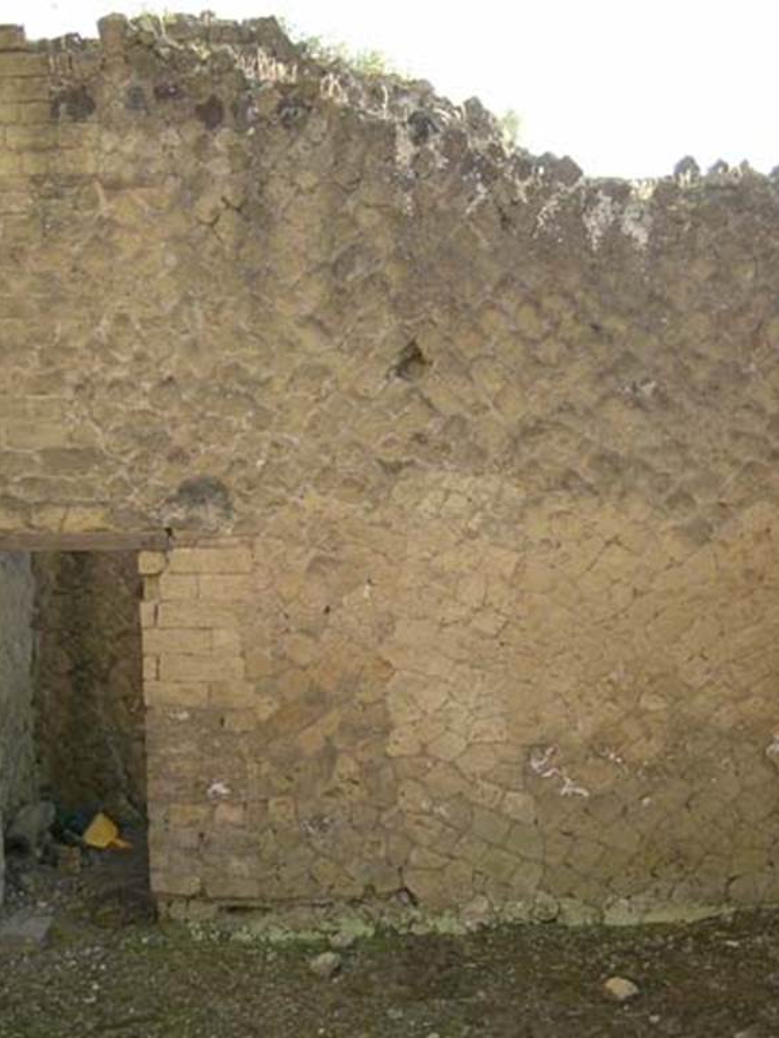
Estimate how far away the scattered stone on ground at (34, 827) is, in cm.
777.3
